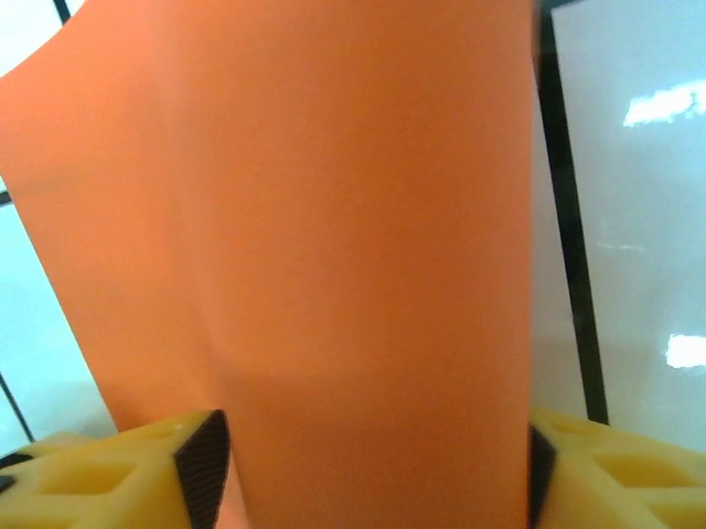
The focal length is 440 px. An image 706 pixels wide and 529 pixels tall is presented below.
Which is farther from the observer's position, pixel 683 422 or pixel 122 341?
pixel 122 341

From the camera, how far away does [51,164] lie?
11.8 cm

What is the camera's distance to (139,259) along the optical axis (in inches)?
4.65

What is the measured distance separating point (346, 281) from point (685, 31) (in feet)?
0.213

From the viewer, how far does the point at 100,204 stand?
0.382ft

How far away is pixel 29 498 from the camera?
0.059 meters

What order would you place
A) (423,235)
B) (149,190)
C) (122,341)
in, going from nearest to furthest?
1. (423,235)
2. (149,190)
3. (122,341)

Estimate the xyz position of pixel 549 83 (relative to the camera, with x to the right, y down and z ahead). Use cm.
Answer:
(3.4, -3.2, 7.5)

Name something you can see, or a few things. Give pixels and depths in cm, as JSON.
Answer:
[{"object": "sheet", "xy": [353, 220], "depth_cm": 6.1}]

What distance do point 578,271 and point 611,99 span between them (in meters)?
0.031

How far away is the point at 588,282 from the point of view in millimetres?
83

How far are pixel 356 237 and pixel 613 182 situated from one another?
1.94 inches

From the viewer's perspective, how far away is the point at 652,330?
0.082 m

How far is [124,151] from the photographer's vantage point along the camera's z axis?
10.7 centimetres

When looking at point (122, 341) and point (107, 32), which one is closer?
point (107, 32)

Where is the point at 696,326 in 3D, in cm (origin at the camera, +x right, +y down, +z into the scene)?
(6.3, 1.1, 7.9)

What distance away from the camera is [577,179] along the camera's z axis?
3.08 inches
